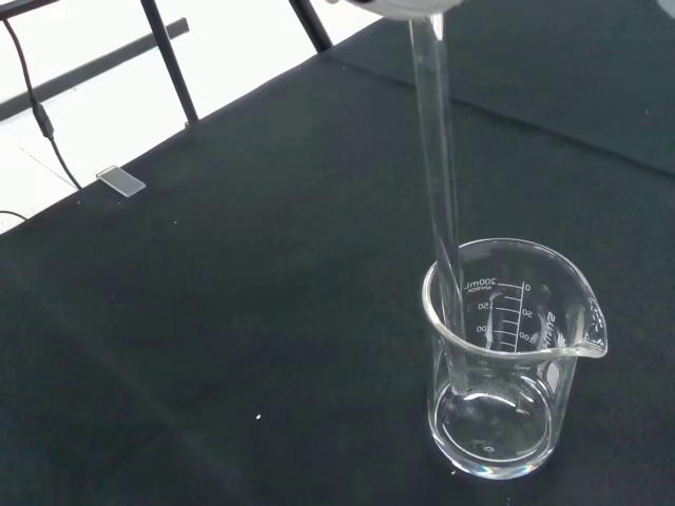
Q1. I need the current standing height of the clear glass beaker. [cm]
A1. 10.1

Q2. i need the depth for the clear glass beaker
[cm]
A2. 32.7

